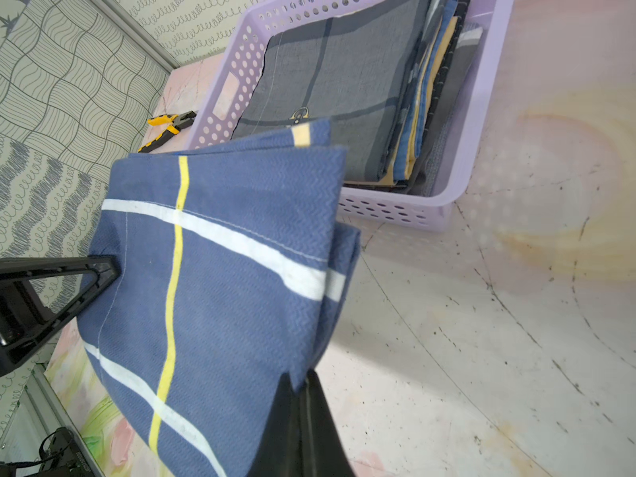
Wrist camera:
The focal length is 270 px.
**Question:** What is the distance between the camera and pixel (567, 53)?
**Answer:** 25.9 cm

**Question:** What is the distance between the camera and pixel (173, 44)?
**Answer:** 60.1 cm

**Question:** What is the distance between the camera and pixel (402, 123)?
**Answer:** 24.2 cm

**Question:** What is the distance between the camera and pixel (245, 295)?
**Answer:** 11.3 cm

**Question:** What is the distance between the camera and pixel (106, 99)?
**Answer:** 56.3 cm

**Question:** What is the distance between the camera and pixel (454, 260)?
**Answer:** 24.8 cm

